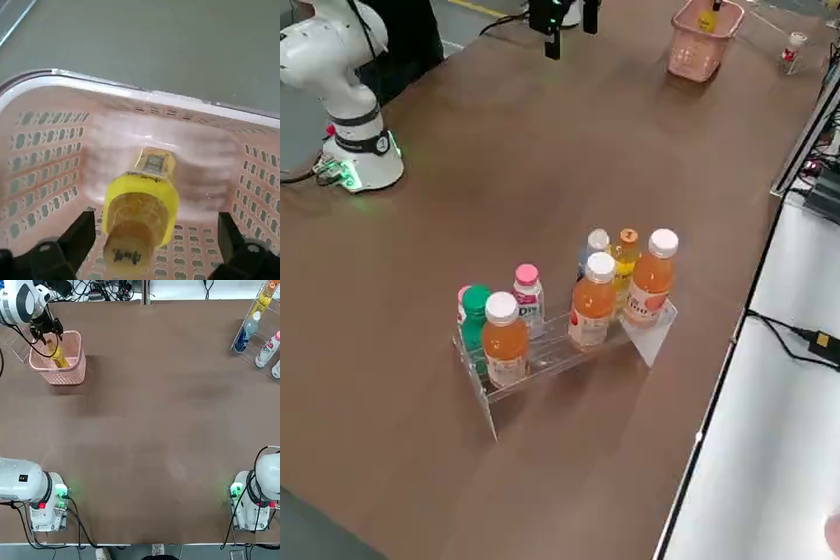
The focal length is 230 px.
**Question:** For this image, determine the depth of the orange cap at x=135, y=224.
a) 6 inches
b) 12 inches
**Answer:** a

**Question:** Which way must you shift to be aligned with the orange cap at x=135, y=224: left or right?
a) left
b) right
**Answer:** a

